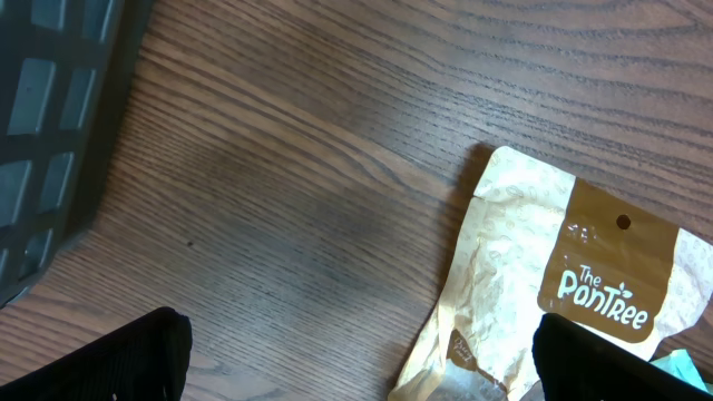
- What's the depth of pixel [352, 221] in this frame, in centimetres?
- 20.4 cm
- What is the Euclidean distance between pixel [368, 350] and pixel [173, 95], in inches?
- 7.2 in
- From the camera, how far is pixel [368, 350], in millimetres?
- 221 mm
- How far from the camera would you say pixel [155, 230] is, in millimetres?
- 208 mm
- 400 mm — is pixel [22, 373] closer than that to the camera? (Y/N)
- Y
